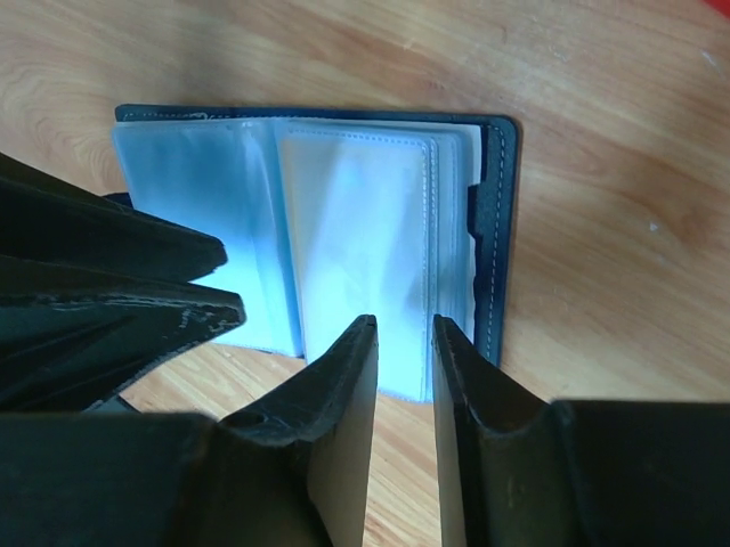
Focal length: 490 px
depth check: the point at column 183, row 237 vs the point at column 694, row 163, which is farther
Return JSON.
Answer:
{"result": "point at column 183, row 237"}
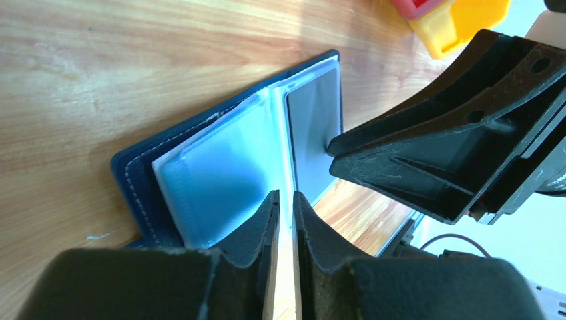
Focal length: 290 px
depth check: the point at column 108, row 137 vs the point at column 255, row 117, which is farther
Return JSON.
Answer:
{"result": "point at column 255, row 117"}
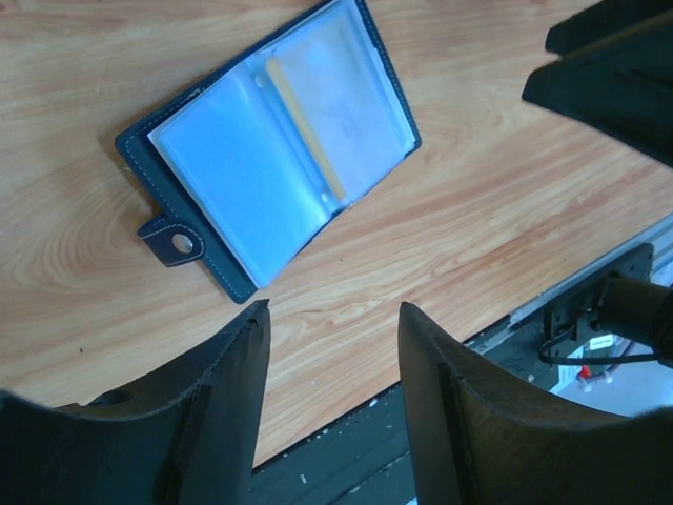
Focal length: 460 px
depth check: the point at column 159, row 439 vs the point at column 16, row 34, which is farther
Return JSON.
Answer:
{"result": "point at column 16, row 34"}
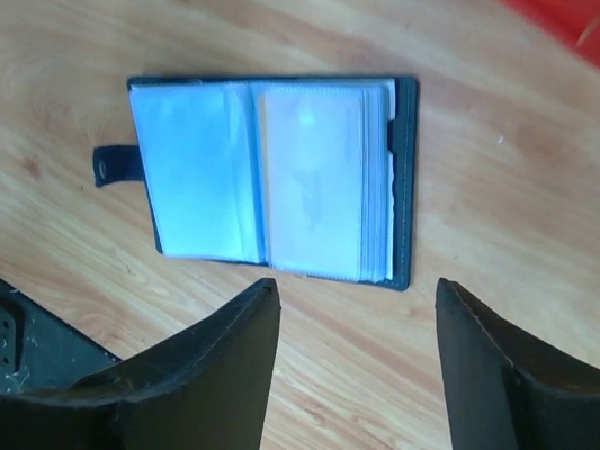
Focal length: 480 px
depth check: the point at column 460, row 21 vs the point at column 123, row 290, which is farther
Return JSON.
Answer:
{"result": "point at column 123, row 290"}
